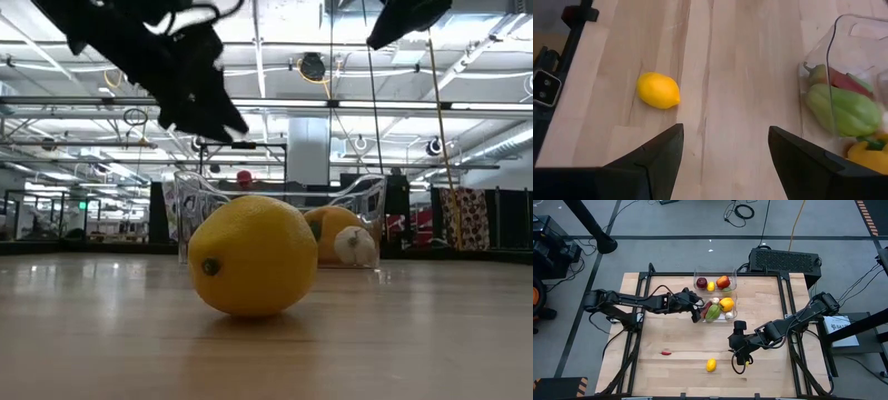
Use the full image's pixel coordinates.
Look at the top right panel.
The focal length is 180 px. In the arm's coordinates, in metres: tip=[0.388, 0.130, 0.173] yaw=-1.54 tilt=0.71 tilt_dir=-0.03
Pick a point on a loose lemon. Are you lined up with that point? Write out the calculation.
Loose lemon: at (659, 91)
Going straight down, the gripper lands at: (711, 153)
Error right in the image ≈ -0.078 m
Error up in the image ≈ 0.080 m
Image right, in the arm's axes = (cos(yaw), sin(yaw)) = (cos(-1.54), sin(-1.54)) = (0.031, -1.000)
Image up, in the arm's axes = (-sin(yaw), cos(yaw)) = (1.000, 0.031)
Move = error right · image right + error up · image up = -0.078 · (0.031, -1.000) + 0.080 · (1.000, 0.031) = (0.078, 0.080) m
Goal = tip + move = (0.388, 0.130) + (0.078, 0.080) = (0.466, 0.210) m
Distance to move = √(0.078² + 0.080²) = 0.112 m
Lined up (within 0.02 m)? 0.112 ≥ 0.02, so no
